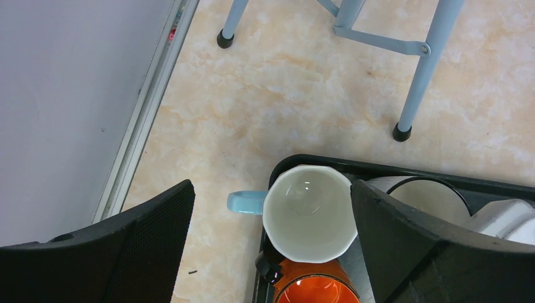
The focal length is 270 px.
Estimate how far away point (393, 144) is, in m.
0.33
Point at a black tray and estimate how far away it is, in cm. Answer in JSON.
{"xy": [482, 192], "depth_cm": 32.1}
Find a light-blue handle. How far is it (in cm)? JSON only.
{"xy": [244, 201], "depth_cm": 24.4}
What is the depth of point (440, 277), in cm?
6.9
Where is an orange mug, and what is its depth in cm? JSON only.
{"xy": [313, 286], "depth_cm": 32.6}
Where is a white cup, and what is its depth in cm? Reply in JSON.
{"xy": [305, 208], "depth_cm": 33.0}
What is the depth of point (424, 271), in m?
0.08
